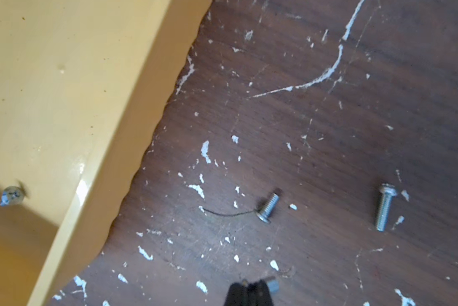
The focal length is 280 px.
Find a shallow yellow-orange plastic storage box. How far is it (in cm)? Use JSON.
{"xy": [15, 39], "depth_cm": 17.9}
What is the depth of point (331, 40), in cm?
15.3
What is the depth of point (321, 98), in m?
0.156
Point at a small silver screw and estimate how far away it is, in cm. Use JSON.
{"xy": [389, 192], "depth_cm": 15.0}
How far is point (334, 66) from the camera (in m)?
0.154
